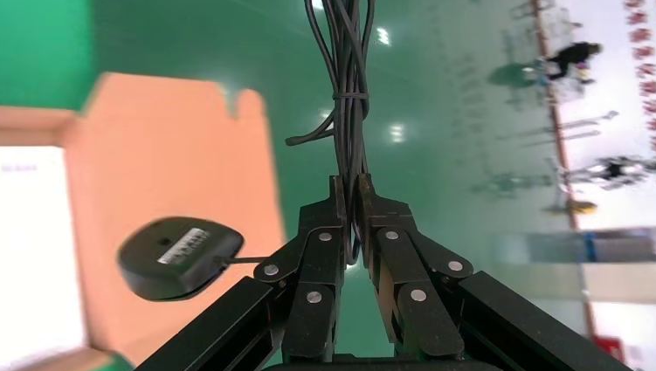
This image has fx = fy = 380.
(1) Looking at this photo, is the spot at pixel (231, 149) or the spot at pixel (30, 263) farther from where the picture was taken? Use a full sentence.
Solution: Between the spot at pixel (231, 149) and the spot at pixel (30, 263), the object deeper in the scene is the spot at pixel (231, 149).
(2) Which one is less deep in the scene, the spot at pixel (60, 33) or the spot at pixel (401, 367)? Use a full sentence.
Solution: Between the spot at pixel (401, 367) and the spot at pixel (60, 33), the nearer to the camera turns out to be the spot at pixel (401, 367).
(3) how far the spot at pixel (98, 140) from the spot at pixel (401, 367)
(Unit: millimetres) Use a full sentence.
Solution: The straight-line distance between the spot at pixel (98, 140) and the spot at pixel (401, 367) is 393 mm.
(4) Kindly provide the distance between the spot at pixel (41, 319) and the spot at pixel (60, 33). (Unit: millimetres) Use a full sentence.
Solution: Taking depth into account, the spot at pixel (41, 319) and the spot at pixel (60, 33) are 270 mm apart.
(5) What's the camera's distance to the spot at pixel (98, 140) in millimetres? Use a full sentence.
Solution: The range from the camera to the spot at pixel (98, 140) is 370 mm.
